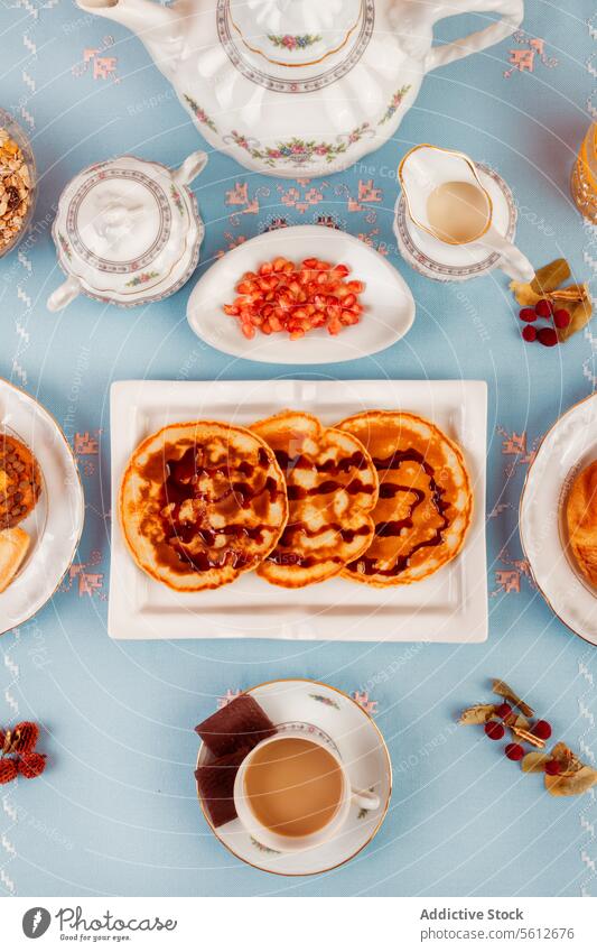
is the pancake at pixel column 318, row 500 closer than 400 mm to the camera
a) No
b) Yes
a
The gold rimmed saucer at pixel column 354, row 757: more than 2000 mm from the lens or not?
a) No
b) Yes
a
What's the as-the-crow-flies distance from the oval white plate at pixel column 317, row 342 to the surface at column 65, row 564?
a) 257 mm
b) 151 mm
a
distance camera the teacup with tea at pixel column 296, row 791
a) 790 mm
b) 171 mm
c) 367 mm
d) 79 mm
a
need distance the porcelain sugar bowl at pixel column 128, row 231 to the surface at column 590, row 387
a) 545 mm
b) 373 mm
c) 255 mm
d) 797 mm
b
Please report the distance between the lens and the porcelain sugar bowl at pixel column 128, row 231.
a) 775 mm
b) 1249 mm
a
